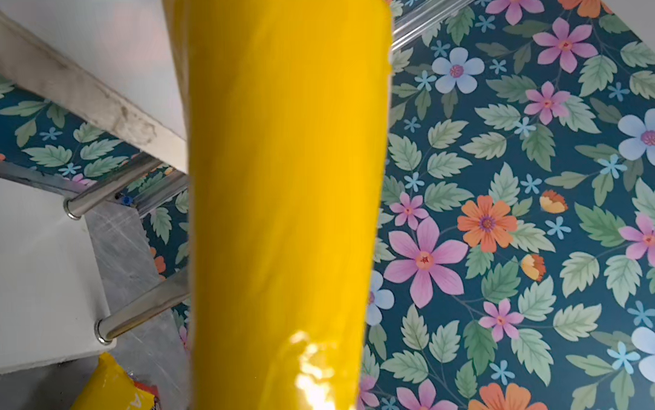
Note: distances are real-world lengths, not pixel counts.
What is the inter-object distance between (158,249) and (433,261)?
56.1 centimetres

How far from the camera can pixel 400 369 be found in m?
0.737

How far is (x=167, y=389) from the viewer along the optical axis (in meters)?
0.636

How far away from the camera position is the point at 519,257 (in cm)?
72.6

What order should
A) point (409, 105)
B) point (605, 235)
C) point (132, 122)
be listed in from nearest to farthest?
1. point (132, 122)
2. point (605, 235)
3. point (409, 105)

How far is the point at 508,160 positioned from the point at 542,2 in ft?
0.932

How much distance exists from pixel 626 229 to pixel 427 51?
418 mm

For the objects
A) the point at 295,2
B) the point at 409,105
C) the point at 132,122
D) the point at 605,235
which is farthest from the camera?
the point at 409,105

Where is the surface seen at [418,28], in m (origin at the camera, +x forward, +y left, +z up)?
(0.795, -0.169, 0.319)

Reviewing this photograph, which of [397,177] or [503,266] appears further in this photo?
[397,177]

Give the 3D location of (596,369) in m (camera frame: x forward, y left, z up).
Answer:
(0.687, -0.390, -0.224)

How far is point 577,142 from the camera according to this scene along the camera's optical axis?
735 millimetres

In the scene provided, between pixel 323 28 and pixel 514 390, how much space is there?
2.513ft

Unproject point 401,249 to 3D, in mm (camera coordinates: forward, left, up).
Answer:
(762, -125, -73)

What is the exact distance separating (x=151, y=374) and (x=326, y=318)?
665 millimetres

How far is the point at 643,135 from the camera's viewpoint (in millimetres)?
720

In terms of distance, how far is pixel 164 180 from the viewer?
2.713ft

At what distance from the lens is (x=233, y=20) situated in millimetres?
48

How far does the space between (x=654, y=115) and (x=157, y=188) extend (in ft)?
2.922

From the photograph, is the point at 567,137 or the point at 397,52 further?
the point at 397,52

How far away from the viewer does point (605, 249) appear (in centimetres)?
70.7

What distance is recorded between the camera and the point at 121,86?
0.444 ft

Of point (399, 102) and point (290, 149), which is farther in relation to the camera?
point (399, 102)
